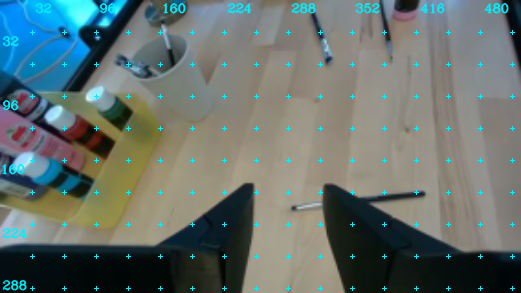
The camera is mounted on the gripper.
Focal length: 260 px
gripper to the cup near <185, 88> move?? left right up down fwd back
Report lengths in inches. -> Move the gripper 4.4 in to the left, 0.5 in up and 10.0 in forward.
